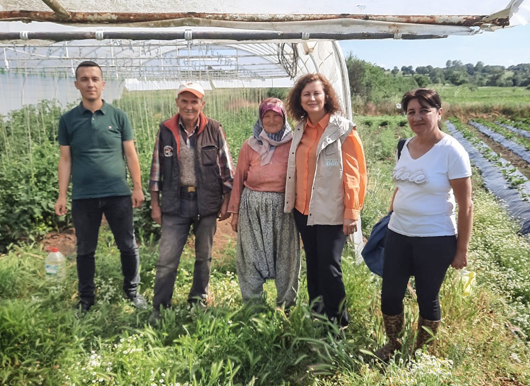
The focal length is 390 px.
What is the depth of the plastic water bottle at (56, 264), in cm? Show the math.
Edge pixels: (55, 247), (55, 281)
True size ≈ 29.7 cm
Size in pixels = 281 - 247 = 34 px
Distance from the camera = focal length · true size / size in pixels = 390 · 29.7 / 34 = 340.7 cm
